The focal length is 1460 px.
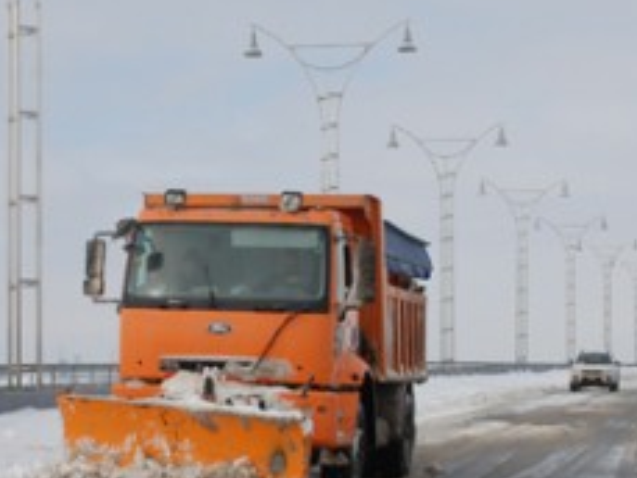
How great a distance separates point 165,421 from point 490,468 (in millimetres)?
7762

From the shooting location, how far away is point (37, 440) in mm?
22611

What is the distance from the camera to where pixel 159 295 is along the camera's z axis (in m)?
14.4

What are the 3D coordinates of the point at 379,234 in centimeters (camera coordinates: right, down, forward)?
(68, -4, 1627)

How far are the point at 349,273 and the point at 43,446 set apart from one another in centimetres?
858

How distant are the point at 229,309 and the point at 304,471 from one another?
2066 millimetres

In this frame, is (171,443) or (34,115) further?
(34,115)

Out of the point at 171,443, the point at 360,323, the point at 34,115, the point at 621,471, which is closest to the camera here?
the point at 171,443

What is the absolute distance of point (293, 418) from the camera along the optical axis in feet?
42.6

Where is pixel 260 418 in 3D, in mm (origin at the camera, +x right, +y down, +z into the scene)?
(-525, 1613, 13022)

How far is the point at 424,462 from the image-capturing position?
21213mm

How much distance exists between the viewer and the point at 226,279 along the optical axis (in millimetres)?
14422

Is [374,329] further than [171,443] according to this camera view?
Yes

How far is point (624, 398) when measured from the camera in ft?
181

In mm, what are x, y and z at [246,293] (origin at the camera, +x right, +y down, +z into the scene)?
(-712, 535, 14301)

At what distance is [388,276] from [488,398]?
115ft

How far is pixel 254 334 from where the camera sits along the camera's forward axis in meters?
14.1

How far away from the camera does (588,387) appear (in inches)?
2769

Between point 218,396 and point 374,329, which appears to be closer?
point 218,396

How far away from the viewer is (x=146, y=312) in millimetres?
14442

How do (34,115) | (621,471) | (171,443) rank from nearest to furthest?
(171,443) < (621,471) < (34,115)

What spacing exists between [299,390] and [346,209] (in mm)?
2832

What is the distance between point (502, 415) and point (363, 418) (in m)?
22.6
